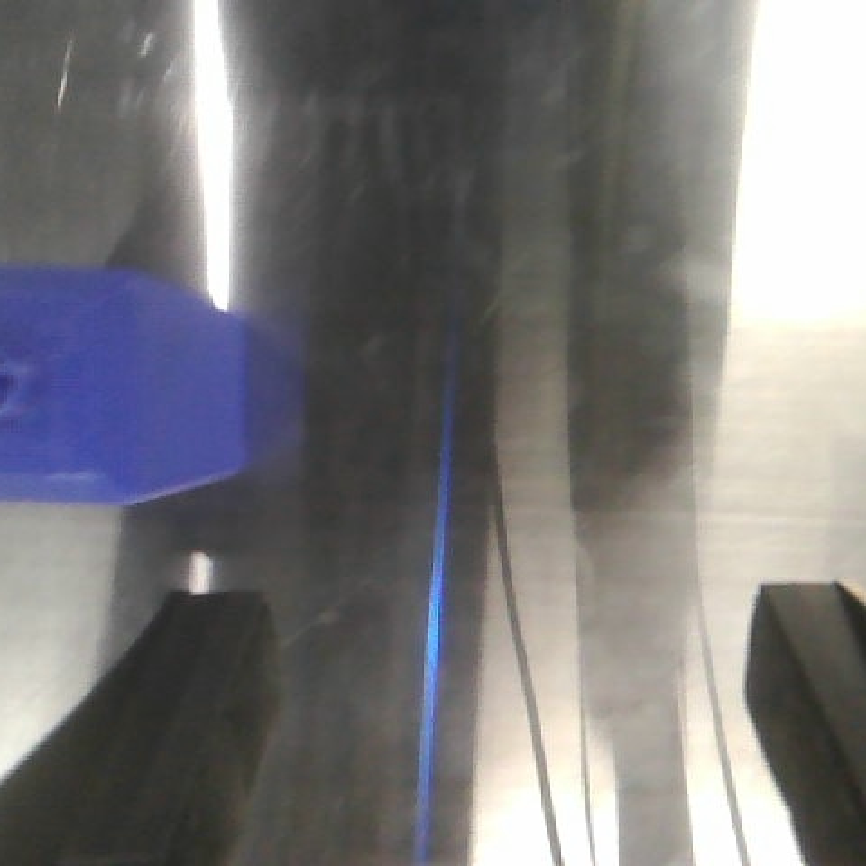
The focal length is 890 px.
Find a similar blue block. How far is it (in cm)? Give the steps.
Position in the image: (92, 386)
Endpoints: (94, 271), (94, 502)
Span in the image = 502 - 271 = 231 px
True span ~ 4.3 cm
Depth = focal length * true span / span in the image = 890 * 4.3 / 231 = 16.6 cm
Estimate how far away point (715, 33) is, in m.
0.243
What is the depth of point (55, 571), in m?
0.237
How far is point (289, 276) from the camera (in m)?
0.238
